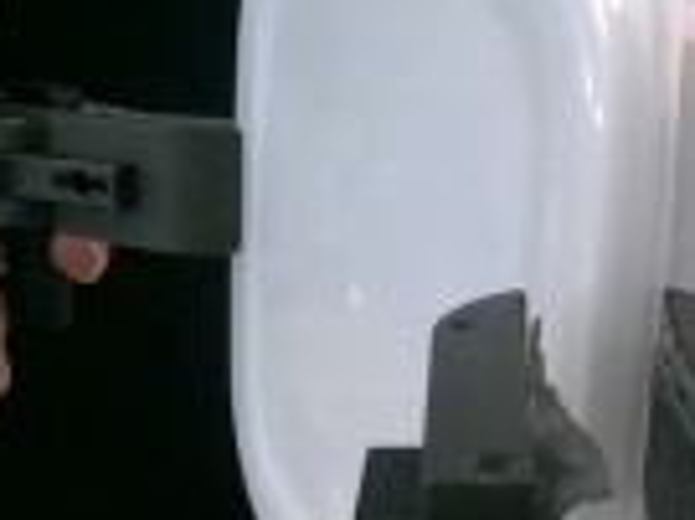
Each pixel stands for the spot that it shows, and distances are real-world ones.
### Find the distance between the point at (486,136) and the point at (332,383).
6.2 cm

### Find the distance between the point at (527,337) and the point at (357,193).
8.0 cm

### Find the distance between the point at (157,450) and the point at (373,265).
123.0 cm

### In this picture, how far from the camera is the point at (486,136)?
13.8 cm

